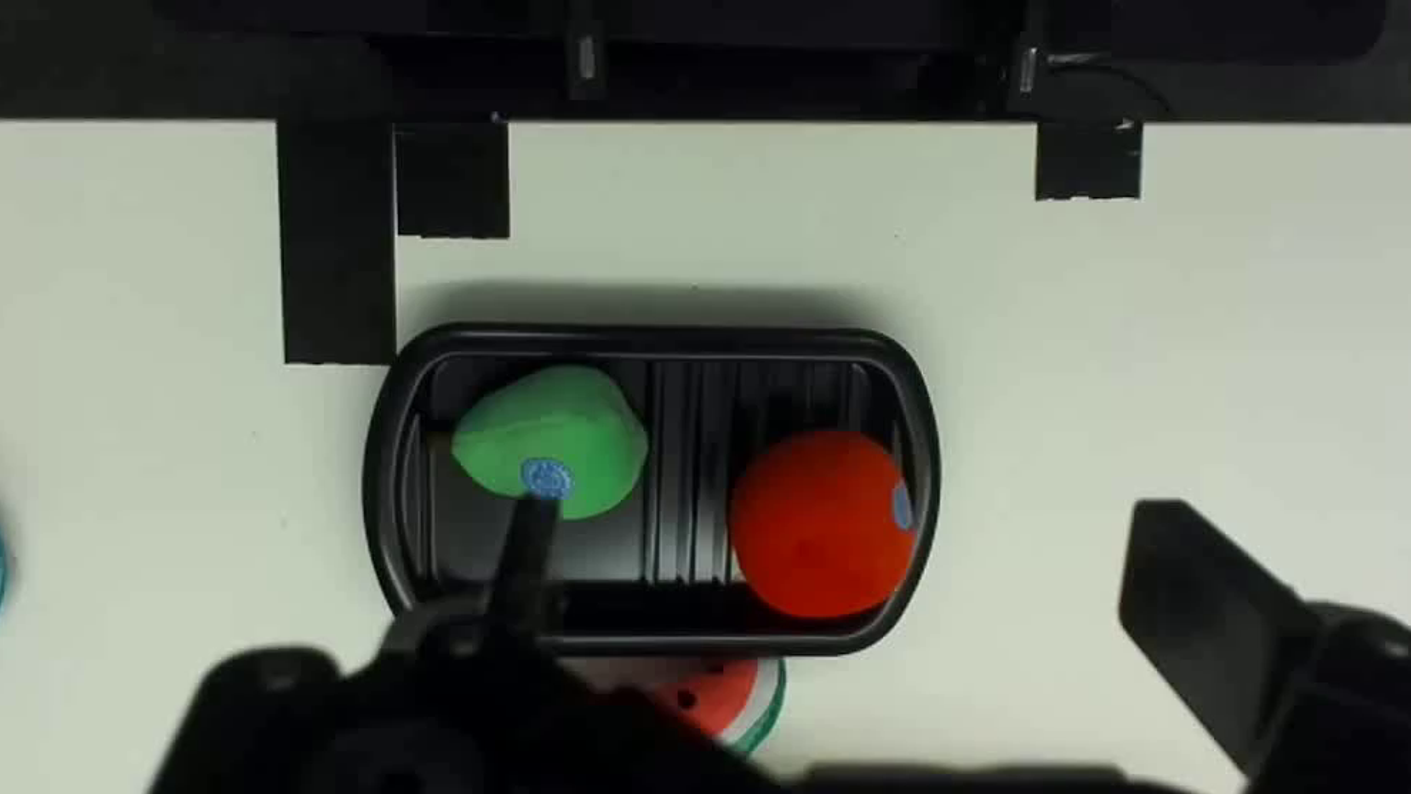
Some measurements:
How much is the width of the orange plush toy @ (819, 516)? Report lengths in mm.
~77 mm
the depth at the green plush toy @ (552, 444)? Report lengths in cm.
~42.8 cm
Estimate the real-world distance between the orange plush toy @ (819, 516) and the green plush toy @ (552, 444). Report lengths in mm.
~112 mm
